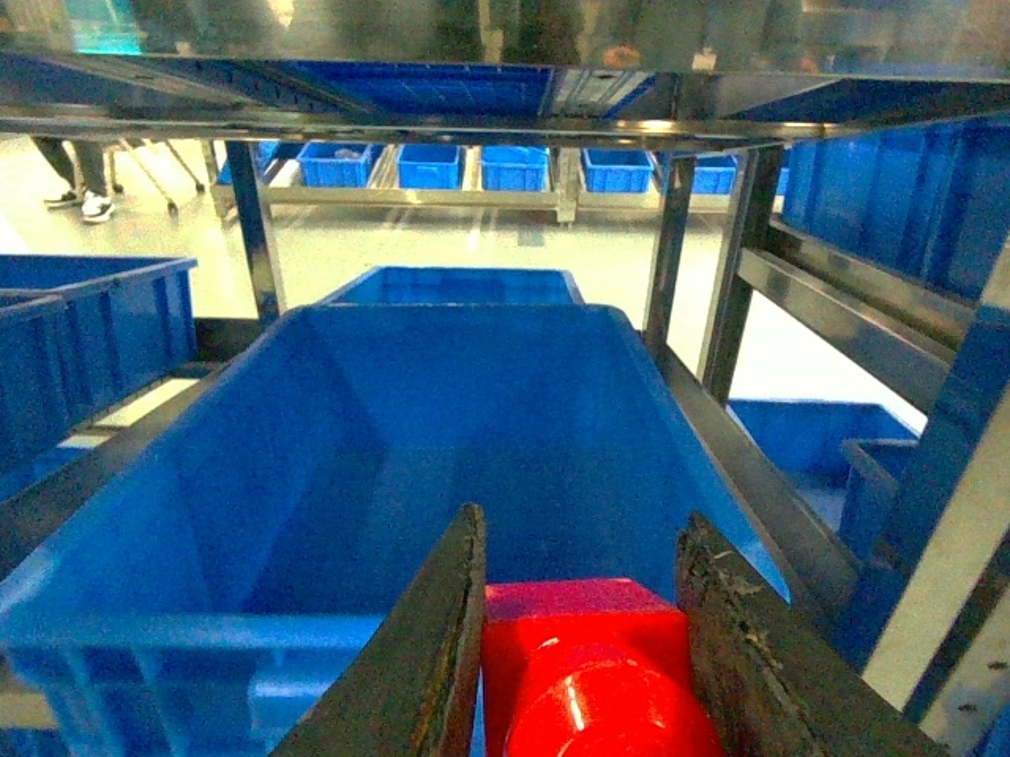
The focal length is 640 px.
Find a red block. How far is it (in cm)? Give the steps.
Position in the image: (584, 658)
Edge pixels: (482, 667), (688, 667)
Size in the image = 688 - 482 = 206 px
Actual size: about 2.5 cm
Depth = focal length * actual size / size in the image = 640 * 2.5 / 206 = 7.8 cm
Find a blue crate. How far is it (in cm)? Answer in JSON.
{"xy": [201, 595], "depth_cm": 39.6}
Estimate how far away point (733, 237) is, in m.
0.967
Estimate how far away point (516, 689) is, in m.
0.068
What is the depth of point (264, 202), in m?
0.999
